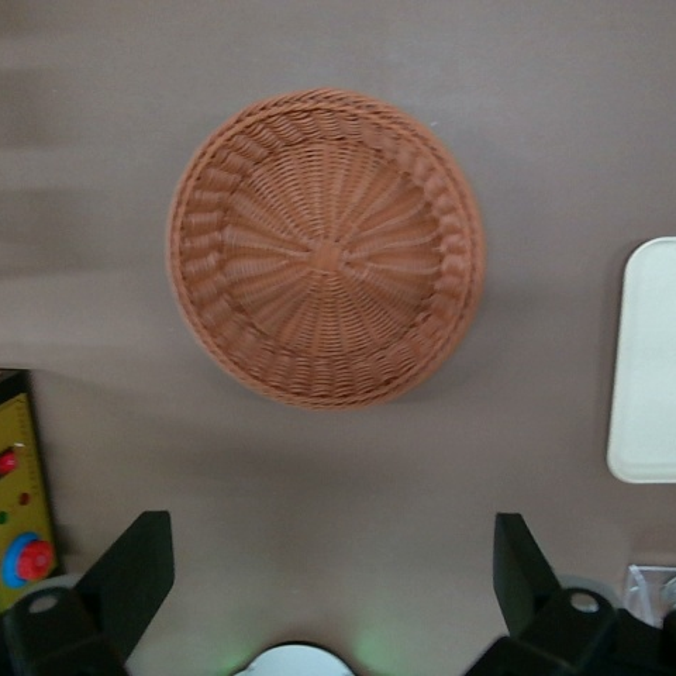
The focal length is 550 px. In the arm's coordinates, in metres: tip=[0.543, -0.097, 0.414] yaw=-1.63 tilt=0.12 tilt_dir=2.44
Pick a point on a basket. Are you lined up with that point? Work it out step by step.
Basket: pixel (326, 248)
Where the gripper would land: (392, 294)
Offset right in the picture ≈ -0.066 m
Offset up in the picture ≈ 0.045 m
Picture right, in the arm's axes = (cos(yaw), sin(yaw)) = (cos(-1.63), sin(-1.63)) = (-0.059, -0.998)
Picture up, in the arm's axes = (-sin(yaw), cos(yaw)) = (0.998, -0.059)
Move = offset right × picture right + offset up × picture up = -0.066 × (-0.059, -0.998) + 0.045 × (0.998, -0.059) = (0.049, 0.063) m
Goal = tip + move = (0.543, -0.097) + (0.049, 0.063) = (0.592, -0.034) m
Length of the move = √(0.049² + 0.063²) = 0.080 m
Lined up (within 0.02 m)? 0.080 ≥ 0.02, so no
